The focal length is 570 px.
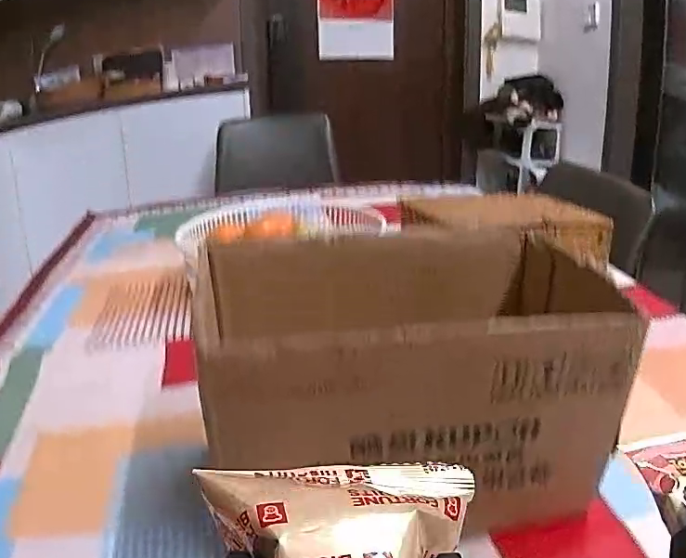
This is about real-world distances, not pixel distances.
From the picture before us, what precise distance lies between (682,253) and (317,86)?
162.5cm

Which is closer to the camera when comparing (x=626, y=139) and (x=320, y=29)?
(x=626, y=139)

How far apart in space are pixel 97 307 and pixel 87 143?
4.794 ft

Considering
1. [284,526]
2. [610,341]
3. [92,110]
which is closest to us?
[284,526]

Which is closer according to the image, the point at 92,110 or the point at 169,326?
the point at 169,326

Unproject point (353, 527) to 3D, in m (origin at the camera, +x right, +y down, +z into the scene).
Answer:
(0.002, 0.048, 0.104)

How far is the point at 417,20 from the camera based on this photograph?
2419 mm

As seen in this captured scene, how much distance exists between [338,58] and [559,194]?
164.9cm

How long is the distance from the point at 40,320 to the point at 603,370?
2.052ft

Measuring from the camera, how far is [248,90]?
6.538 ft

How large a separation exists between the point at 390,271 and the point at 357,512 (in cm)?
29.1

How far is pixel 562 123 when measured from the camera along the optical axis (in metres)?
2.234

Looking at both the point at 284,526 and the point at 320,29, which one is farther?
the point at 320,29

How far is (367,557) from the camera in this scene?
9.9 cm

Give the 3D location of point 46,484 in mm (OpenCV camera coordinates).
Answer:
(-225, 142, 367)

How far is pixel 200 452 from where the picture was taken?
403 mm

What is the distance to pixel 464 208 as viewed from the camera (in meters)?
0.705

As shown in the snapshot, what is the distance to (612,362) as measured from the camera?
0.274 meters

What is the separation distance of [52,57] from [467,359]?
7.621ft

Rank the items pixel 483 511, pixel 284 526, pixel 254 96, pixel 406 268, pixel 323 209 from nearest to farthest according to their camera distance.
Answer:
pixel 284 526 < pixel 483 511 < pixel 406 268 < pixel 323 209 < pixel 254 96

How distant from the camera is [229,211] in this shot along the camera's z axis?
80.4cm

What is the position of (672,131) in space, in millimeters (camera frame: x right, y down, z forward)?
(1121, -583, 1721)

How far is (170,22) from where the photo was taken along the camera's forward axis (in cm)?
205.1
